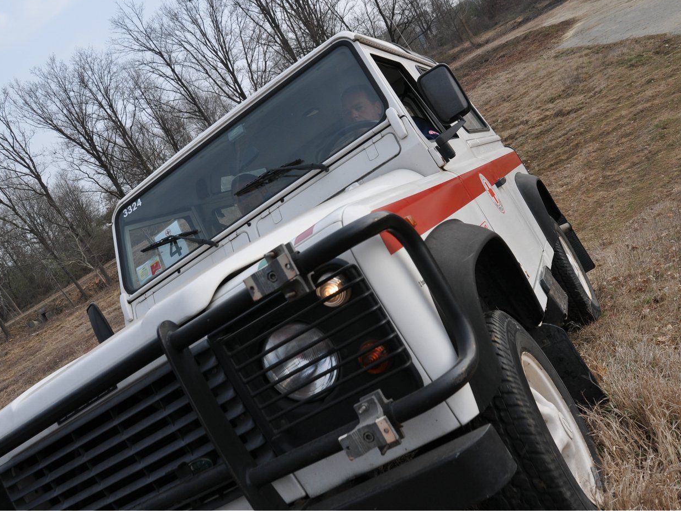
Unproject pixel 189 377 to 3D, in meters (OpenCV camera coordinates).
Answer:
(-0.43, 0.35, 1.61)

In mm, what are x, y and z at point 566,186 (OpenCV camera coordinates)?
(4637, -1427, 11384)

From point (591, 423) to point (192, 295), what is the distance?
1954mm

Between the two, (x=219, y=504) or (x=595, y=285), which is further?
(x=595, y=285)

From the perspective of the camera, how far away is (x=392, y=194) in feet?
6.79

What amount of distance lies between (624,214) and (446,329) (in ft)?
23.8

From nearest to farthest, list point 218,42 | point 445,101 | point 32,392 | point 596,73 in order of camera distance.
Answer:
point 32,392
point 445,101
point 596,73
point 218,42

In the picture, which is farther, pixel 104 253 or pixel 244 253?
pixel 104 253

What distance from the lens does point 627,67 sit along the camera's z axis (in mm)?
16185

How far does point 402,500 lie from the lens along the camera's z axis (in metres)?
1.52

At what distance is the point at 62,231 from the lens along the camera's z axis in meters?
30.2

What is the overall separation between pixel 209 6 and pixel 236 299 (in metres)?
28.6

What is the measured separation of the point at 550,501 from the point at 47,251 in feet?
101

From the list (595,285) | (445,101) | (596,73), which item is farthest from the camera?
(596,73)

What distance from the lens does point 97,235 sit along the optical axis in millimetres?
30576

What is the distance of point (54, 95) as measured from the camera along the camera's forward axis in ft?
90.4

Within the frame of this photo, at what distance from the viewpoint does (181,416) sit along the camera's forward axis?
172 centimetres

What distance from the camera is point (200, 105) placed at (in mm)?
27782

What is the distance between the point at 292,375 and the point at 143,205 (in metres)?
2.40

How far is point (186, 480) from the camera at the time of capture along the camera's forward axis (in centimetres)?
169

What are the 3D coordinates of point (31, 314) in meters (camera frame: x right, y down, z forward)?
(-16.19, 3.07, 29.62)

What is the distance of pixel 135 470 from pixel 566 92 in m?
19.3

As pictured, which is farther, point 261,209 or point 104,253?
point 104,253
